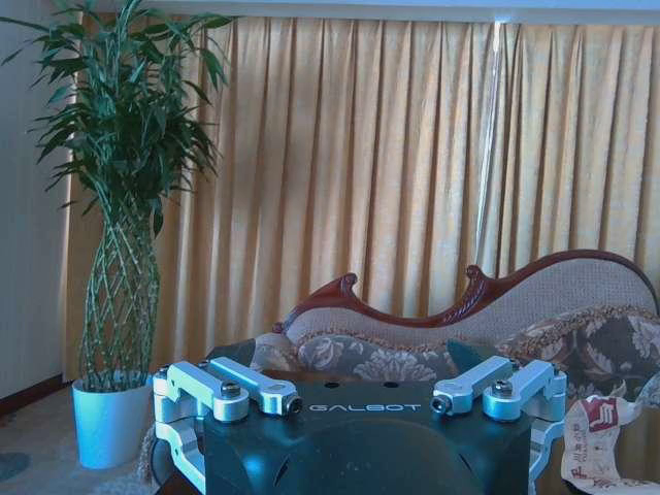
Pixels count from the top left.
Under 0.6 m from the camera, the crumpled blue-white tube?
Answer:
I'd need a view that shows the crumpled blue-white tube, and this one doesn't.
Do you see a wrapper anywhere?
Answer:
yes
